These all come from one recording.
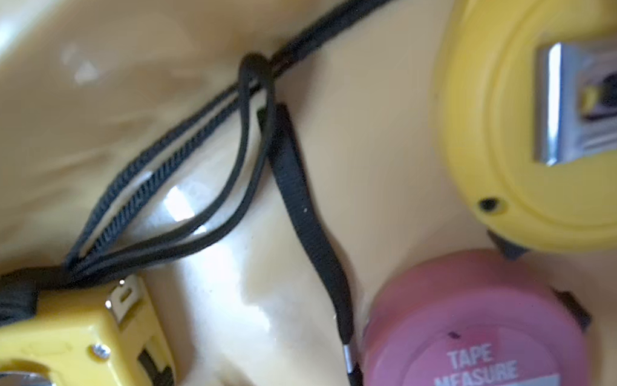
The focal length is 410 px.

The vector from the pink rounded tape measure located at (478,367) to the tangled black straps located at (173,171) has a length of nine centimetres.
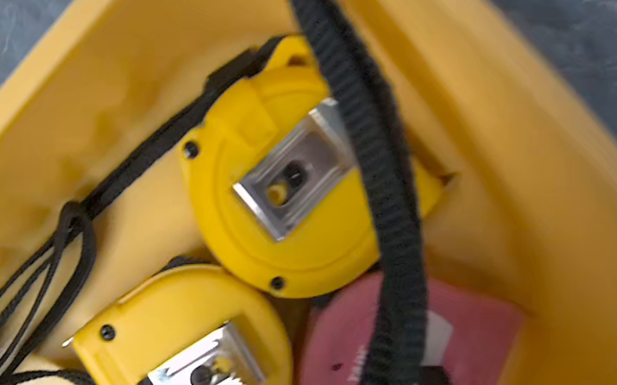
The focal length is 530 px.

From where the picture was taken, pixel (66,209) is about fifteen centimetres away.
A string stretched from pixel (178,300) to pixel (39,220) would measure five centimetres.
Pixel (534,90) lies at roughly twelve centimetres from the camera.
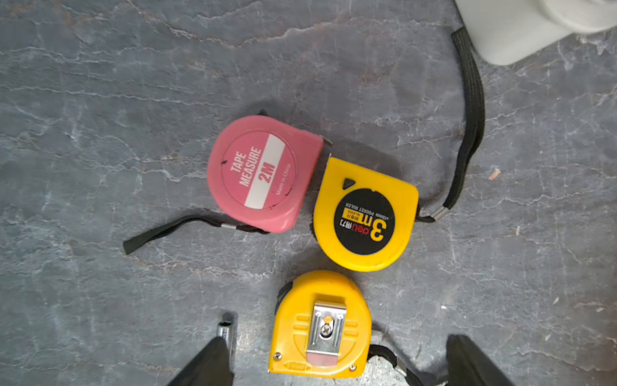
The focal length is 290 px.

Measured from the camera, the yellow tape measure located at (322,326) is sixteen centimetres away.
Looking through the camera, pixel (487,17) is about fifteen centimetres away.
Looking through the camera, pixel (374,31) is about eighteen centimetres away.
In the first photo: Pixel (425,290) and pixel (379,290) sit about two centimetres from each other.
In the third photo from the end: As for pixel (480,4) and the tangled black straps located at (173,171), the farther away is the tangled black straps located at (173,171).
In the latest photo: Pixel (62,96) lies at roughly nineteen centimetres from the camera.
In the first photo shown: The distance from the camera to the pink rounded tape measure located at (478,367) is ten centimetres.
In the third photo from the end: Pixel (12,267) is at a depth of twelve centimetres.
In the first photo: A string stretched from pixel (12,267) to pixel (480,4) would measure thirteen centimetres.
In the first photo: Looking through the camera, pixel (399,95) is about ten centimetres away.
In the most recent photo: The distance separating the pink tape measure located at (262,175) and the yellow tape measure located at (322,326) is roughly nine centimetres.
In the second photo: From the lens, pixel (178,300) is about fourteen centimetres away.
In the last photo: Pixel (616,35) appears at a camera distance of seventeen centimetres.
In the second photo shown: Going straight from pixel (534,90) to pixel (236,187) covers seven centimetres.
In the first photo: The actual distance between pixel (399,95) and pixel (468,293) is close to five centimetres.
